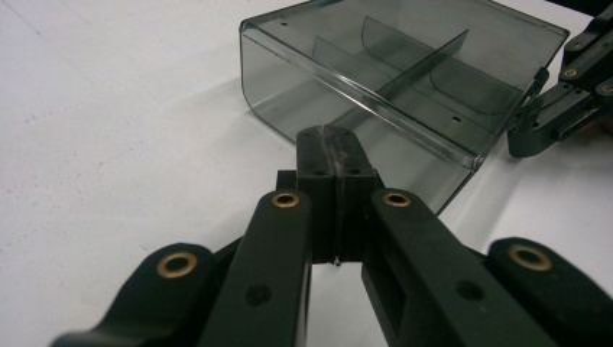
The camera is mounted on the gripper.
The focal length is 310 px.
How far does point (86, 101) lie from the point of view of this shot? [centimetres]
Around 16.6 centimetres.
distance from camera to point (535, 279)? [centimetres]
Looks like 5.5 centimetres.
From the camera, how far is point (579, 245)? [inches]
Maybe 6.2 inches.
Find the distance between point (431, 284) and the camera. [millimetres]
Close to 53 millimetres.
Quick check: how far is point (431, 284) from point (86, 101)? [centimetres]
~18.8 centimetres
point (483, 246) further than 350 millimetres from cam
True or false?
false
